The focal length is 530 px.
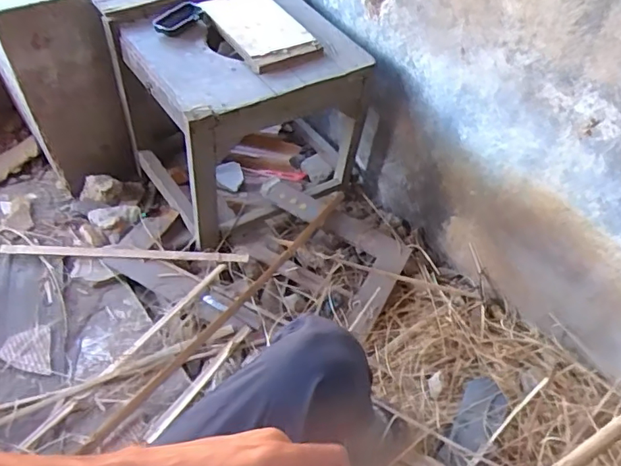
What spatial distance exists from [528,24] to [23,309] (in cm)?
112.4

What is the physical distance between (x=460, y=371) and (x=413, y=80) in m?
0.616

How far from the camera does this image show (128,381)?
1044mm

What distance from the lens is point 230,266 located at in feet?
3.986

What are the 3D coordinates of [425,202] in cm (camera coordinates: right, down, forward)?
(28.0, -7.6, 127.3)

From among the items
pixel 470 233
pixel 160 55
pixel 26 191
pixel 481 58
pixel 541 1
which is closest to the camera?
pixel 541 1

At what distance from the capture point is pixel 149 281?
118.7cm

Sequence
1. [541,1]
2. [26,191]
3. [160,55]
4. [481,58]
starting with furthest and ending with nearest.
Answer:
[26,191] > [160,55] > [481,58] > [541,1]

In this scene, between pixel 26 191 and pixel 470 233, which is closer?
pixel 470 233

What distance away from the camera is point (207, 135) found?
39.19 inches

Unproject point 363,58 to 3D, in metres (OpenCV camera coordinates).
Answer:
(0.108, -0.356, 1.065)

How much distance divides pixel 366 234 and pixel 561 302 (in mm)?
459

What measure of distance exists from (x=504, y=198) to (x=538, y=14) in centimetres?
37.1

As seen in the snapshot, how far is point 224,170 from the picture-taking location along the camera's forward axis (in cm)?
145.1

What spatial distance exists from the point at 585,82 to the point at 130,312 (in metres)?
0.974

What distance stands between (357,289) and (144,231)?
516mm

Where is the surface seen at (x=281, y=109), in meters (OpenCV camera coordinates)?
(-0.055, -0.238, 1.015)

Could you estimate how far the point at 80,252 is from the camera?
47.90 inches

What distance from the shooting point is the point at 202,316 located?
1.134m

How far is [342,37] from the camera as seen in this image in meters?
1.171

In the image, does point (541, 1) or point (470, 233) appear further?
point (470, 233)

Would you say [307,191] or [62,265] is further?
[307,191]

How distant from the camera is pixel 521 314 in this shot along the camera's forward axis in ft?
3.823
